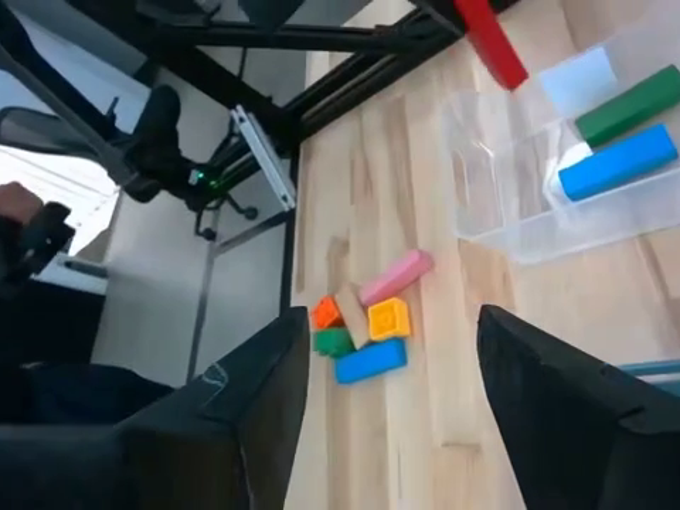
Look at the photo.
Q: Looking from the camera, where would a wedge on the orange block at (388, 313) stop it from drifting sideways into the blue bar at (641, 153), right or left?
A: right
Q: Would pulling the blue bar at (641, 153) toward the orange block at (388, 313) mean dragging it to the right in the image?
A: no
